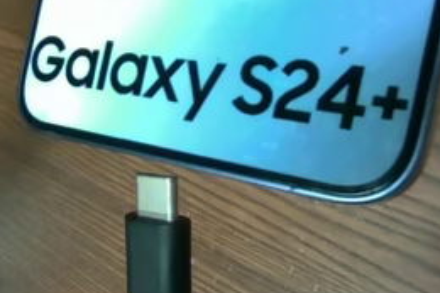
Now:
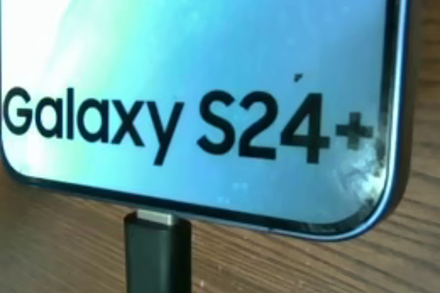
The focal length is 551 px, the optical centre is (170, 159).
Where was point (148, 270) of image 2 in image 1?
moved
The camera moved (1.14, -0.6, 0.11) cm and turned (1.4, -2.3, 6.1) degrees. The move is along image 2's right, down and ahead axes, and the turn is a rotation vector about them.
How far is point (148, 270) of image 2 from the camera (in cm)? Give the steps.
Match in image 1: it moved, so can't triangulate
Estimated depth ≈ 8.8 cm
